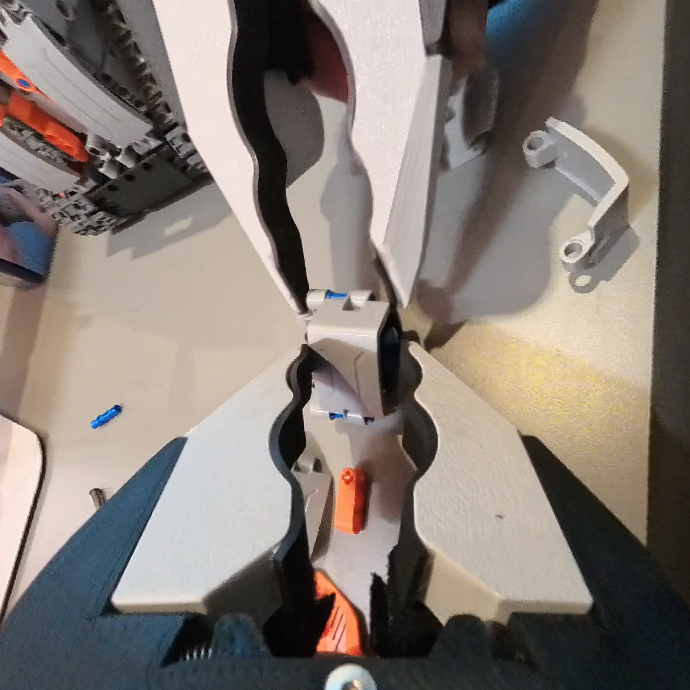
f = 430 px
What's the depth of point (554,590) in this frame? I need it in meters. ~0.059 m
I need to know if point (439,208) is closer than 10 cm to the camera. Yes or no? No
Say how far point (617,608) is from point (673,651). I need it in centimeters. ~0.7 cm
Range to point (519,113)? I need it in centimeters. ~16.8 cm
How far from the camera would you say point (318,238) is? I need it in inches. ~8.1 in
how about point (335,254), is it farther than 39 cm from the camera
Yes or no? No
